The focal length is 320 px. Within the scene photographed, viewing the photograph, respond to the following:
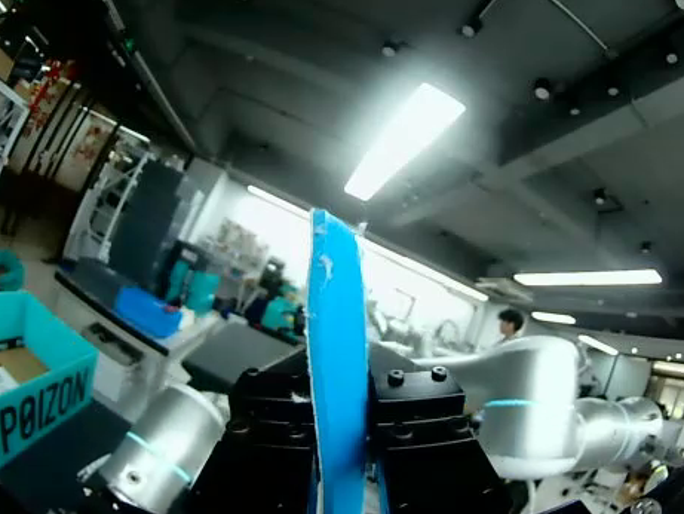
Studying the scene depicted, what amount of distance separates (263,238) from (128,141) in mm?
2676

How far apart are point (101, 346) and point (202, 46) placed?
3027 millimetres

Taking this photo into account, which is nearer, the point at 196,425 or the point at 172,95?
the point at 196,425

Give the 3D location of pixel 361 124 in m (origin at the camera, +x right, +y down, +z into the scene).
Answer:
(0.196, -1.350, 3.001)

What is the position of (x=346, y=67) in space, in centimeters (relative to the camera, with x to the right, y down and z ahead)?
(3.4, -159.2, 231.1)

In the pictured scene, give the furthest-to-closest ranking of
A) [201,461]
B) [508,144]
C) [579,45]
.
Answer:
1. [508,144]
2. [579,45]
3. [201,461]

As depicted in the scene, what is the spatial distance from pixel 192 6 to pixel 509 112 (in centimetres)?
301.9

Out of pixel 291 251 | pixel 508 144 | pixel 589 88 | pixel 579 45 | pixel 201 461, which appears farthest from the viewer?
pixel 291 251

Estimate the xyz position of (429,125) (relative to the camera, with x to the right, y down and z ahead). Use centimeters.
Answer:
(55.1, -81.6, 179.3)

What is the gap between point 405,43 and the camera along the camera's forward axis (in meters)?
1.833

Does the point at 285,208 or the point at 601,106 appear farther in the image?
the point at 285,208

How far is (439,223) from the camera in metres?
4.388

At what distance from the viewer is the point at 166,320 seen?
140.3 cm

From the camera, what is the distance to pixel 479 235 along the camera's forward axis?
13.612 feet

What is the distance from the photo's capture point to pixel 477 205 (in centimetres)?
340.5

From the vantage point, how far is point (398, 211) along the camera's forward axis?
13.958 ft

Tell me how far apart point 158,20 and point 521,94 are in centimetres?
340.0

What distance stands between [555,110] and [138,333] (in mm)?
2923

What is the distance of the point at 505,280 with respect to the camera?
4.478 metres

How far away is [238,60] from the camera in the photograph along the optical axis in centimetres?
266.6

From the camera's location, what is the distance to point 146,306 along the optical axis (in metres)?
1.367

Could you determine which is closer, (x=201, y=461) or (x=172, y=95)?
(x=201, y=461)

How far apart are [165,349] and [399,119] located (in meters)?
1.896
